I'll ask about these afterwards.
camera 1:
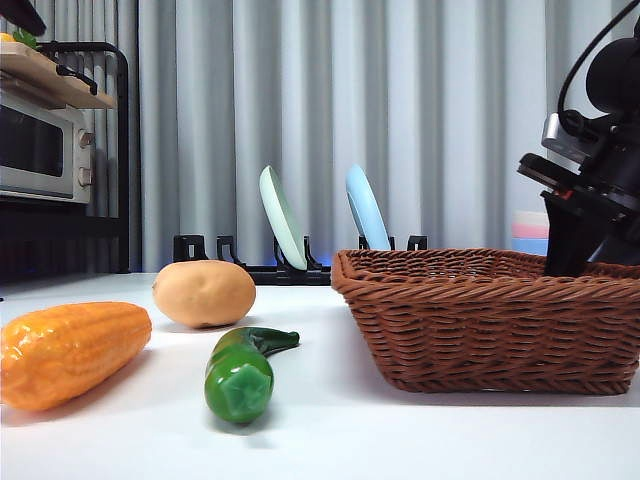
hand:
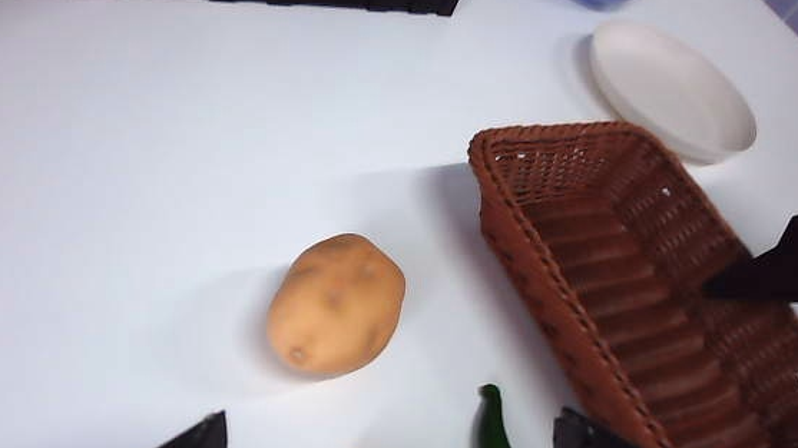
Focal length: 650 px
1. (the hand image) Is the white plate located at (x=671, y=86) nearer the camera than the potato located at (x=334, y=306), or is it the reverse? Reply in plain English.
That's the potato.
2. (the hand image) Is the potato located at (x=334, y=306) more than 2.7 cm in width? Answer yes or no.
yes
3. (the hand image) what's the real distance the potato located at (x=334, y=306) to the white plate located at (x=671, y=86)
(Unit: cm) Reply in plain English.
It comes to 56.9 cm.
